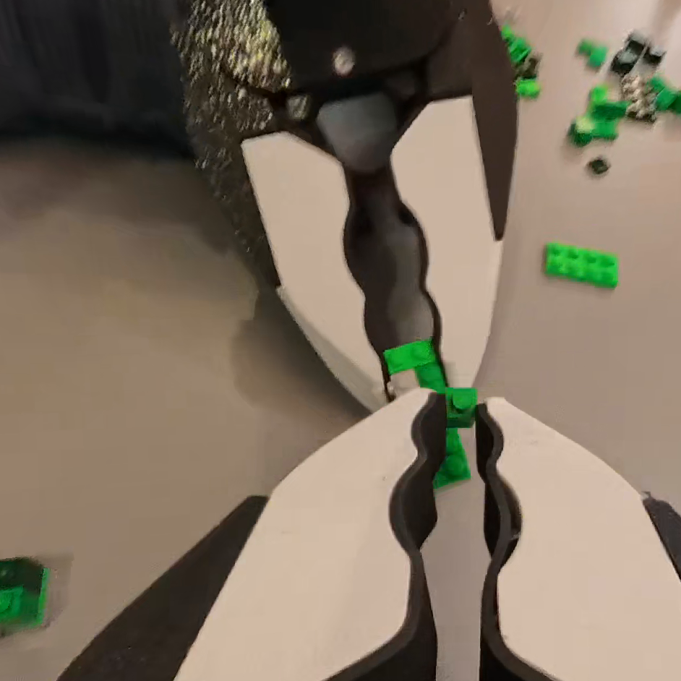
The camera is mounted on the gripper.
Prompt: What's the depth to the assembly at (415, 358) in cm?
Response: 18.8

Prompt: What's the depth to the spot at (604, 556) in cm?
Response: 7.4

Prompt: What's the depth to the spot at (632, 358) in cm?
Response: 22.4

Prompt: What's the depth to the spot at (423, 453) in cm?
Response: 10.1

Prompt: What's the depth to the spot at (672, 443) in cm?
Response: 20.2

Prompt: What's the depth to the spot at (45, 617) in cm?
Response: 17.4

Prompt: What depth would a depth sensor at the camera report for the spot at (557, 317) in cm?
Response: 23.5

